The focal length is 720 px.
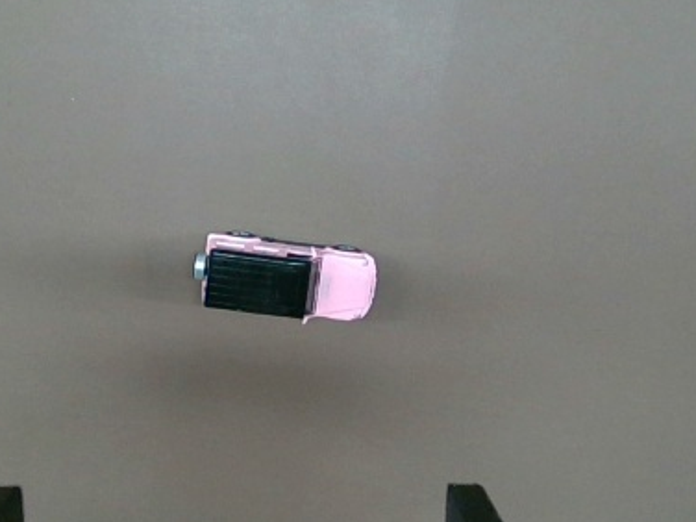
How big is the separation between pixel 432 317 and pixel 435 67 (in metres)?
0.188

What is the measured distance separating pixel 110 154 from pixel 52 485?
0.268 m

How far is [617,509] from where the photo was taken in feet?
1.968

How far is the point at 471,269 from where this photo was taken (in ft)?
1.827

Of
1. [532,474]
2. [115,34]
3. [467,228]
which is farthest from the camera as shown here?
[532,474]

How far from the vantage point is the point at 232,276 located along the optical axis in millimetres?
485

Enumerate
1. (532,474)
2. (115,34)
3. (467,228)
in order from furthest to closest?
(532,474)
(467,228)
(115,34)

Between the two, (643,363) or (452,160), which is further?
(643,363)

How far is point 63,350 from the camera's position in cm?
54.1

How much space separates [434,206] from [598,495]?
0.268 m

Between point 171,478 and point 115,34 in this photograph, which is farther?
point 171,478

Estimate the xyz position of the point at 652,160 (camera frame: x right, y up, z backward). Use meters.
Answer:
(0.226, 0.076, -0.554)

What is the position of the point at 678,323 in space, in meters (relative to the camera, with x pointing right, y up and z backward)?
(0.253, -0.047, -0.577)

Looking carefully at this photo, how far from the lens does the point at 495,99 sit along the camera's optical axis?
1.758 feet

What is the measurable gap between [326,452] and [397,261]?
161 mm

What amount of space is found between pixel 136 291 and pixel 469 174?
0.267 metres

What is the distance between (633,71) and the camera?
1.775 feet

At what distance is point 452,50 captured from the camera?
52.7 centimetres

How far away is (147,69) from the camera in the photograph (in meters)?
0.511

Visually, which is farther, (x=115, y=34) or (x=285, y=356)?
(x=285, y=356)

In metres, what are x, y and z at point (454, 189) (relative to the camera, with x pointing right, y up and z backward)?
(0.079, 0.054, -0.545)

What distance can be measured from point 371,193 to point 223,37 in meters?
0.158

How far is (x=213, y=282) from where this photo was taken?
1.591 ft
